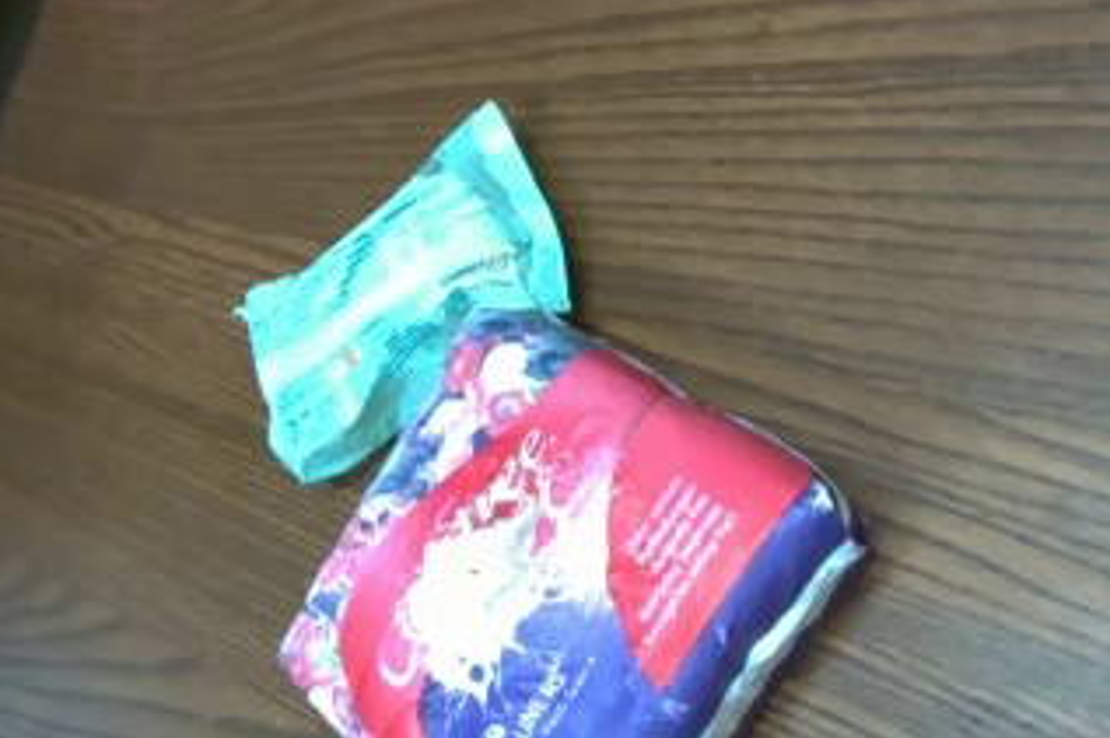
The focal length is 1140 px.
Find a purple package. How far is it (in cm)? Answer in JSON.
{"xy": [597, 554], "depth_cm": 28.4}
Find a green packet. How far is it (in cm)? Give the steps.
Location: (456, 246)
Edges: (268, 396), (542, 196)
Span in pixels = √((542 - 268)² + (396 - 196)²) = 339 px
Actual span ≈ 11.6 cm
Depth = focal length · actual span / span in pixels = 1140 · 11.6 / 339 = 39.0 cm
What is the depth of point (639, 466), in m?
0.28
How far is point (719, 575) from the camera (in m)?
0.27
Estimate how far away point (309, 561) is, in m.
0.41
